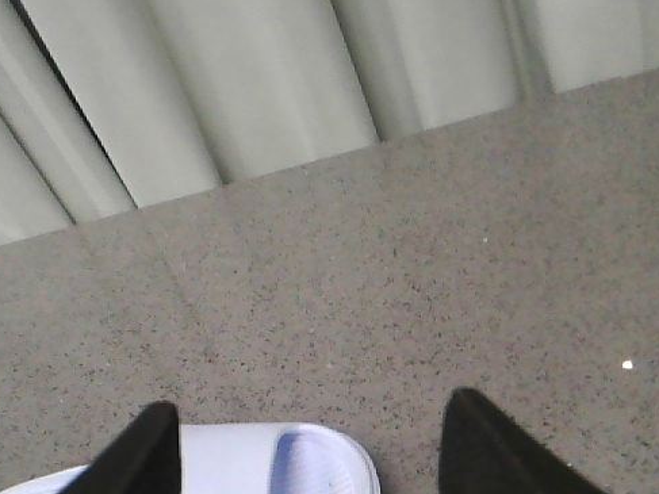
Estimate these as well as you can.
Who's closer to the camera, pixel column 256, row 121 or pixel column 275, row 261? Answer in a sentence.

Between pixel column 256, row 121 and pixel column 275, row 261, the one that comes first in depth is pixel column 275, row 261.

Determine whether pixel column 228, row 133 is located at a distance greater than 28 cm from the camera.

Yes

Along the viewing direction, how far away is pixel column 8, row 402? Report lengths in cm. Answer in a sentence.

By my estimate, pixel column 8, row 402 is 48.9 cm from the camera.

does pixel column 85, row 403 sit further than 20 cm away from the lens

Yes

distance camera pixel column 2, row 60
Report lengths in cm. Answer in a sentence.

Pixel column 2, row 60 is at a depth of 60.6 cm.

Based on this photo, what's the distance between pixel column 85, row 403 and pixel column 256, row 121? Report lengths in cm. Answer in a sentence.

The direct distance between pixel column 85, row 403 and pixel column 256, row 121 works out to 32.6 cm.

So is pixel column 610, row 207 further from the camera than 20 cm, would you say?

Yes

